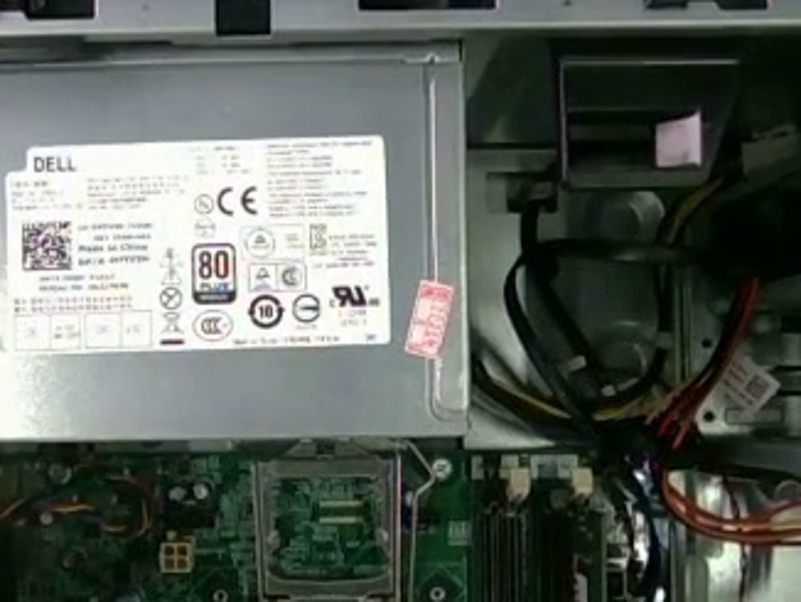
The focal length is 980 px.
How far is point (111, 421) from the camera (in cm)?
19.7
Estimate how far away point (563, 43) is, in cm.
19.4
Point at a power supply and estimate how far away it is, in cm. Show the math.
Pixel: (168, 239)
Edges: (142, 55), (146, 439)
Span in the image = sqrt((146 - 142)**2 + (439 - 55)**2) = 384 px
True span ~ 7.8 cm
Depth = focal length * true span / span in the image = 980 * 7.8 / 384 = 19.9 cm
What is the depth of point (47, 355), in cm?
19.7
